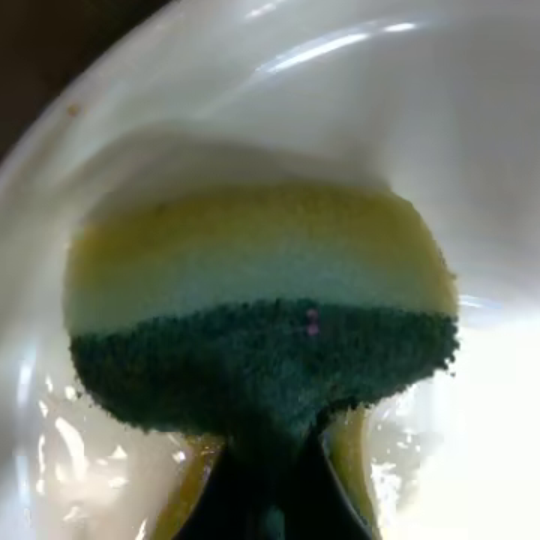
Question: For a two-finger grasp, how wide is the yellow-and-green sponge, in cm?
Answer: 4.6 centimetres

Question: What's the distance from my viewpoint to the yellow-and-green sponge, in cm?
Answer: 8.1 centimetres

